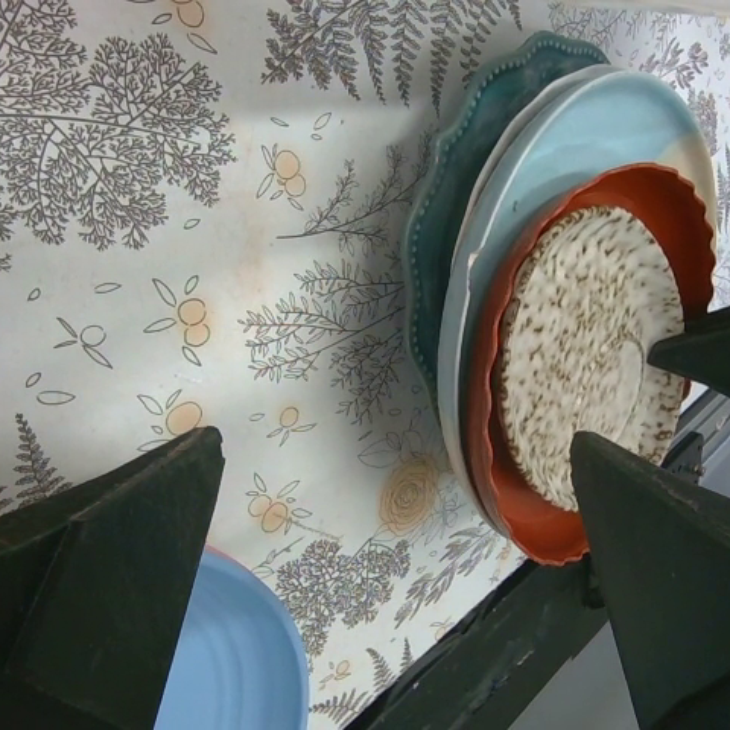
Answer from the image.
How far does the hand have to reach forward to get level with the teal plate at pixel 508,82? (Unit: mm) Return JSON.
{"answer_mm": 159}
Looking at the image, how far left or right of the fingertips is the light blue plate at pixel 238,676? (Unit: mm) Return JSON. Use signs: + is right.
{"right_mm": -54}
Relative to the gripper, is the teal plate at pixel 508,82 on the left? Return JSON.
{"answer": false}
